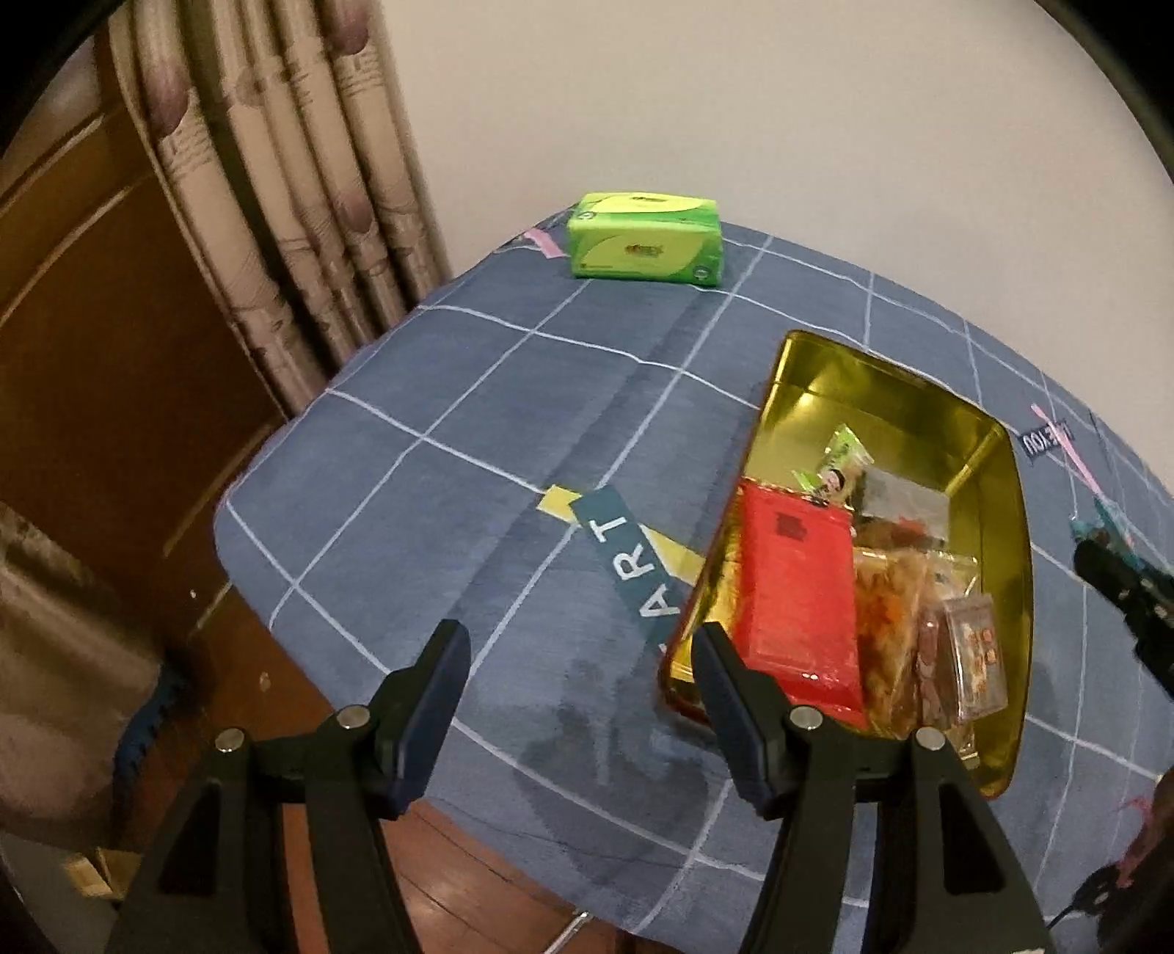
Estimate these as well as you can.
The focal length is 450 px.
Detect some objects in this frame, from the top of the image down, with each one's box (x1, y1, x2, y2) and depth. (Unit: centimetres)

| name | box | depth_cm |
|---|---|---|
| green tissue pack | [568, 192, 723, 286] | 33.1 |
| clear plastic snack package | [793, 424, 873, 506] | 23.3 |
| clear plastic snack package | [850, 466, 949, 550] | 19.6 |
| red plastic package | [733, 478, 867, 729] | 14.8 |
| clear plastic snack package | [854, 547, 930, 738] | 15.2 |
| clear plastic snack package | [915, 551, 979, 731] | 13.5 |

